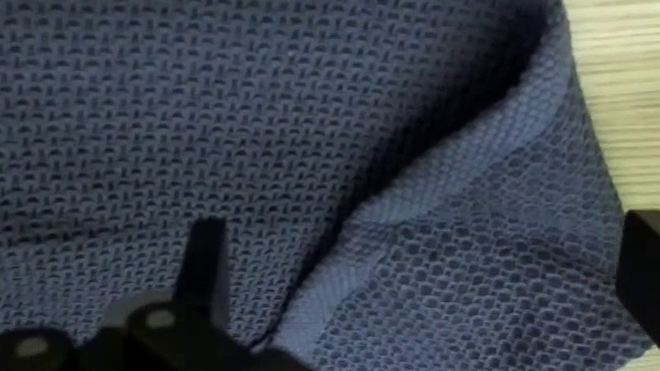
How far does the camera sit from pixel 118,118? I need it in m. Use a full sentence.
As far as I can tell, pixel 118,118 is 0.208 m from the camera.
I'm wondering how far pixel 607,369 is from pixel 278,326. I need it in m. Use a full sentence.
Measured in 3D, the distance from pixel 278,326 to pixel 607,369 is 0.115 m.
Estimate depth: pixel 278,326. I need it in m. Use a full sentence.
The estimated depth of pixel 278,326 from the camera is 0.269 m.
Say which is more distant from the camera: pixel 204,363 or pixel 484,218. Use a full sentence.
When pixel 204,363 and pixel 484,218 are compared by camera distance, the farther is pixel 484,218.
